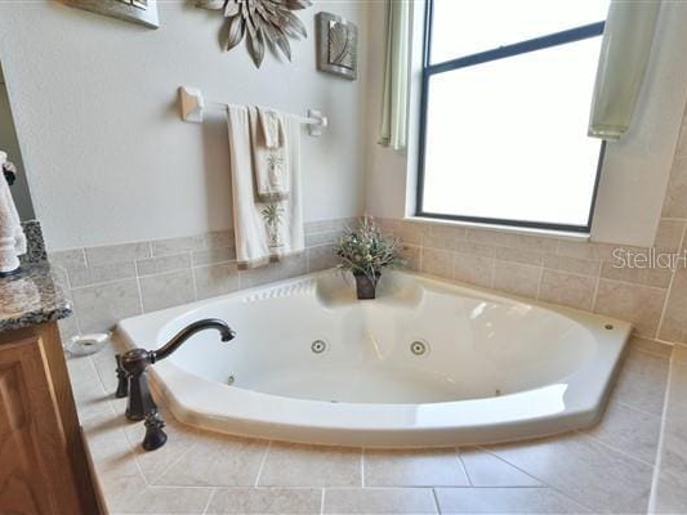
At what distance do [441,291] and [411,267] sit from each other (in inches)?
12.9

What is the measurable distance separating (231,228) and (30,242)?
0.71 meters

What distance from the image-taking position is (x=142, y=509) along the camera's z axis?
61 centimetres

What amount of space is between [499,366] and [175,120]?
1799 mm

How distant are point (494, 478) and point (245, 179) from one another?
1.41 metres

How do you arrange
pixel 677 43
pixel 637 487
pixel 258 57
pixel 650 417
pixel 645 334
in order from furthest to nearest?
pixel 258 57 → pixel 645 334 → pixel 677 43 → pixel 650 417 → pixel 637 487

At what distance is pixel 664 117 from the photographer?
113 cm

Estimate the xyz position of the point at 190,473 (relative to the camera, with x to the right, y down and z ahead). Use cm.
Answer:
(-33, 46, 69)

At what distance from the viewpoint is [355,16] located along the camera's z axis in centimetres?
186

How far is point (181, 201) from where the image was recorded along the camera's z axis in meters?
1.42

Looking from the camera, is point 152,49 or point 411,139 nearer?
point 152,49

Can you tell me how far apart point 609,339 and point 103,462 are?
63.2 inches

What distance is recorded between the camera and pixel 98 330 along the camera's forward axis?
1.30 meters

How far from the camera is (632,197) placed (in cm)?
123

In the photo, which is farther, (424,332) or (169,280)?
(424,332)

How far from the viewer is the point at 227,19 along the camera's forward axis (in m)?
1.41

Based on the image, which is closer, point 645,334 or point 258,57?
point 645,334

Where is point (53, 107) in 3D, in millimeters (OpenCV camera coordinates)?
(-977, -506, 1095)

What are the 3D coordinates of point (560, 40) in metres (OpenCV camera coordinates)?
(0.94, -0.94, 1.39)

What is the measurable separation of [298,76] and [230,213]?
2.63 feet

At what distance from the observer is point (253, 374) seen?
1.59m

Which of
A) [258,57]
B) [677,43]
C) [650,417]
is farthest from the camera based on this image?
[258,57]

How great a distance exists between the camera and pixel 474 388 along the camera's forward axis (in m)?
1.56
